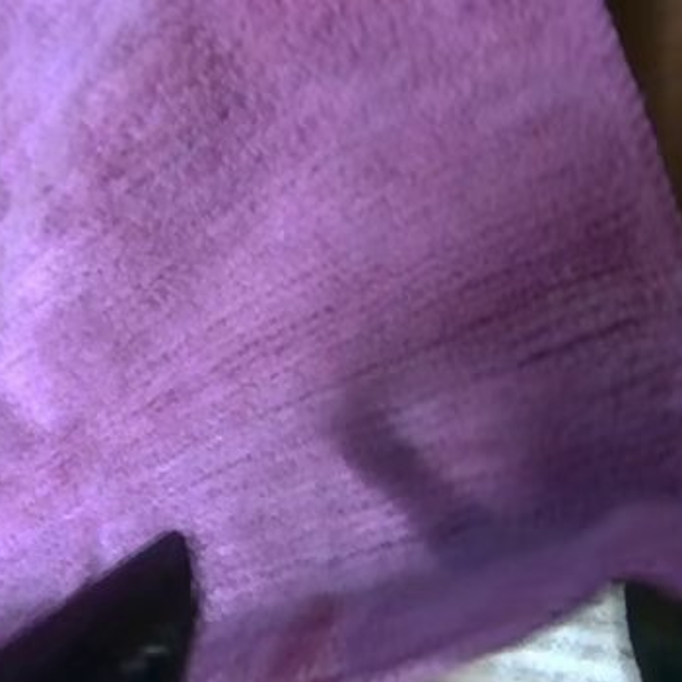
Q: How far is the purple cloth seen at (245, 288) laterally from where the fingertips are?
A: left: 3.0 cm
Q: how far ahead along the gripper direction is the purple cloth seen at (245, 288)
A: about 4.2 cm
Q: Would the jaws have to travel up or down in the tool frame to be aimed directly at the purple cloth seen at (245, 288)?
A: up
